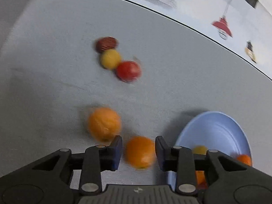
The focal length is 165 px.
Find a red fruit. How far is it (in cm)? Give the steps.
Position in the image: (128, 71)
Opposite edges: (120, 79), (137, 62)
Span in pixels = sqrt((137 - 120)**2 + (79 - 62)**2) = 24 px
Real span ~ 3.2 cm
Depth = focal length * real span / span in pixels = 165 * 3.2 / 24 = 22.0 cm
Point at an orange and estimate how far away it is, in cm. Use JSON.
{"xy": [140, 152], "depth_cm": 16.9}
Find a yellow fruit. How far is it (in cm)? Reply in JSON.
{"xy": [110, 58], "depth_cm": 21.2}
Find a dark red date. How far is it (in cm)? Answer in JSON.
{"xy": [106, 44], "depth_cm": 21.9}
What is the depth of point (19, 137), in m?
0.152
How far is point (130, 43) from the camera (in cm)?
25.7
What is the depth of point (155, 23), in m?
0.296
